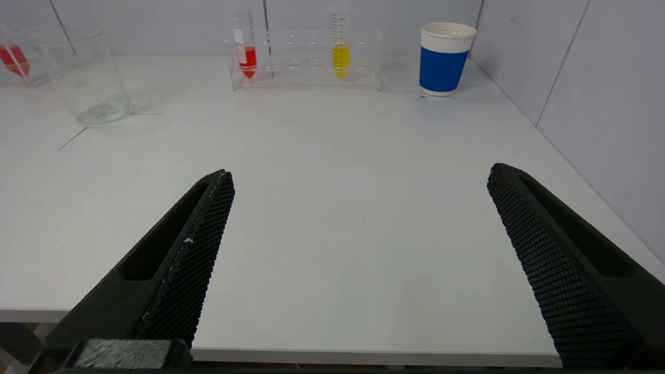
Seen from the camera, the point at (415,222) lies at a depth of 306 mm.
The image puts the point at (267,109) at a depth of 484 mm.
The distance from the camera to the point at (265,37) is 658 mm.
